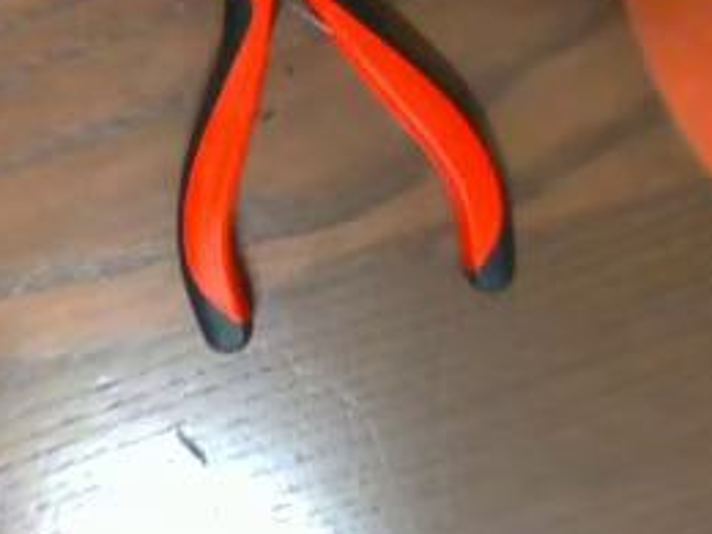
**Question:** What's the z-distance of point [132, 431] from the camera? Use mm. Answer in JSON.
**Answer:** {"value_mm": 207}

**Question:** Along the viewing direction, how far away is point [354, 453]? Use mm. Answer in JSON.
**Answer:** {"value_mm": 213}

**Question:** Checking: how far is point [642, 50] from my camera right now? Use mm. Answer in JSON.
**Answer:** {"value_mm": 200}

